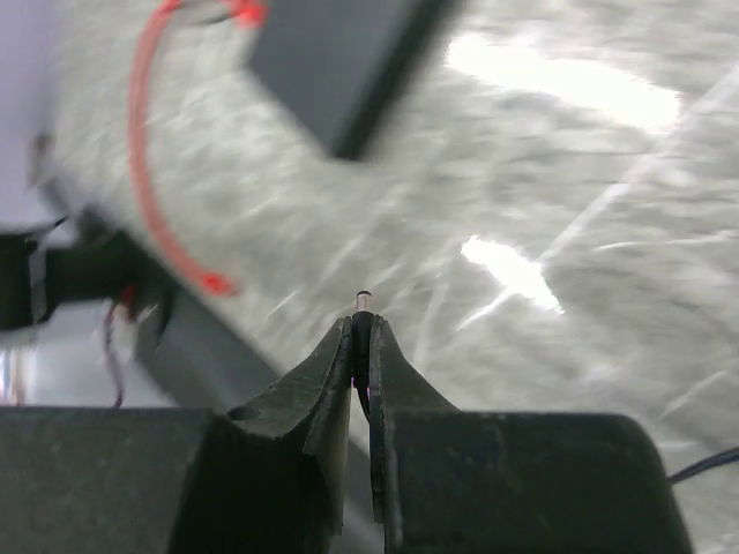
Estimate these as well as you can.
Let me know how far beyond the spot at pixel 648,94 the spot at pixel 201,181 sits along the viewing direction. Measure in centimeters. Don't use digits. Twenty centimetres
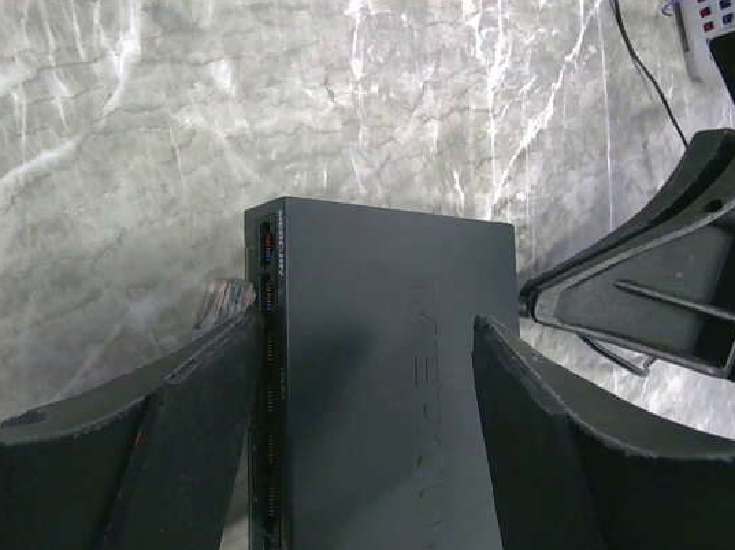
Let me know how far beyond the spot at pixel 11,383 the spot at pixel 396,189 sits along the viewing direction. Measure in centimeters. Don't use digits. Eight centimetres
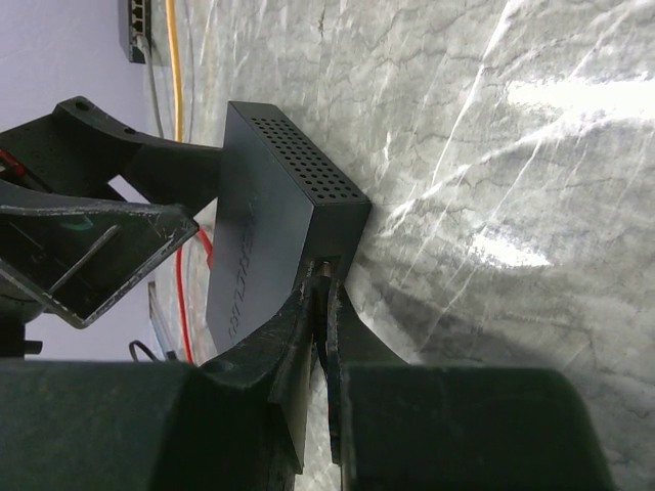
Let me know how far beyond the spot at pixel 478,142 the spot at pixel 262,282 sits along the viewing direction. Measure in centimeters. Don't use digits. Seven centimetres
